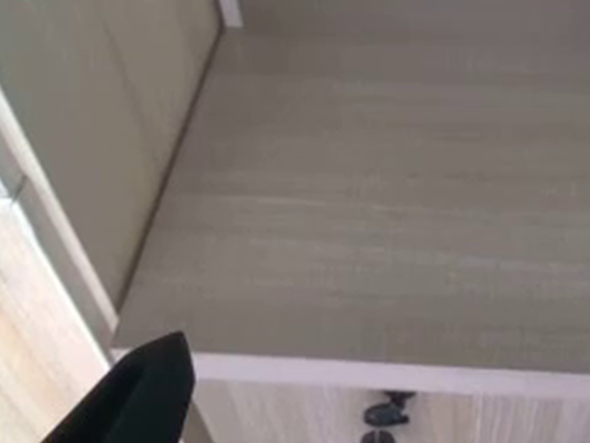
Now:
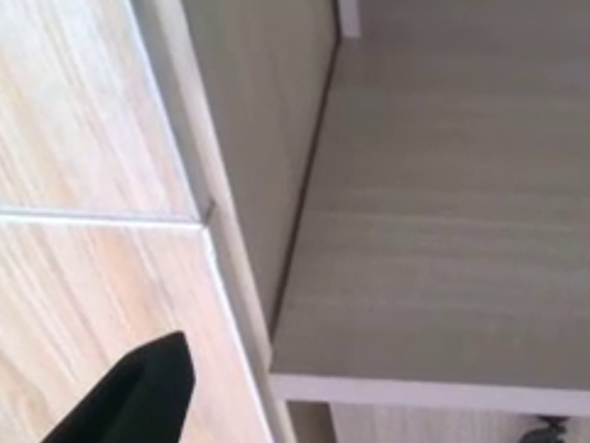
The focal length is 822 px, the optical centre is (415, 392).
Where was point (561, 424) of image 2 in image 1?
[404, 400]
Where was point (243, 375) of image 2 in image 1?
[92, 351]
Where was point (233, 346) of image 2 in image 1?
[74, 322]
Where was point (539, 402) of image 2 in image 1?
[380, 378]
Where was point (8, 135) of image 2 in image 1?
out of view
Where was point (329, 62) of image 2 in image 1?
[208, 51]
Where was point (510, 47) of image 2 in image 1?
[389, 36]
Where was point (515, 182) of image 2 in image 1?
[375, 165]
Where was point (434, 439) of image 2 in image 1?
[292, 416]
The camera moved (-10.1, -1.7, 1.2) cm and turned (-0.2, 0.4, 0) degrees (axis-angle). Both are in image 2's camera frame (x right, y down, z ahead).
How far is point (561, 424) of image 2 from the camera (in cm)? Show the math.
Same point in image 1: (404, 400)
Lens distortion: small
With the camera's turn undone = (404, 400) rotated by (0.2, -0.4, 0) degrees = (398, 397)
Parallax in x = 398 − 561 = -163 px
Pixels from centre = 398 − 415 = -17 px
Depth = (focal length × move right − pixels from centre × move ahead) / parallax = (822 × (-10.1) − (-17) × 1.2) / (-163) = (-8302.2 − (-20.4)) / (-163) = -8281.8 / (-163) = 50.8 cm
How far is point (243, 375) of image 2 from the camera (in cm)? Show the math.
Same point in image 1: (92, 351)
Lens distortion: small
With the camera's turn undone = (92, 351) rotated by (0.2, -0.4, 0) degrees = (85, 348)
Parallax in x = 85 − 243 = -158 px
Pixels from centre = 85 − 415 = -330 px
Depth = (focal length × move right − pixels from centre × move ahead) / parallax = (822 × (-10.1) − (-330) × 1.2) / (-158) = (-8302.2 − (-396)) / (-158) = -7906.2 / (-158) = 50.0 cm
